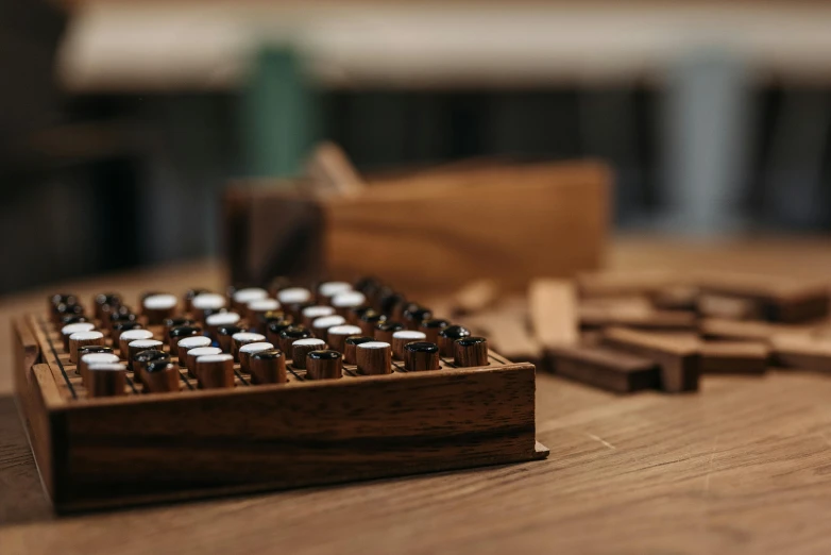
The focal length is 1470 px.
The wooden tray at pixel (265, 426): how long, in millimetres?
150mm.

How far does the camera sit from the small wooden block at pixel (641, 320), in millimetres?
607mm.

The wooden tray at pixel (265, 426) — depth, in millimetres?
430mm.

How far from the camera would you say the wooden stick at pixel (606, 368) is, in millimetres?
552mm.

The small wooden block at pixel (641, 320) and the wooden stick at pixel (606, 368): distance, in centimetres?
6.2cm.

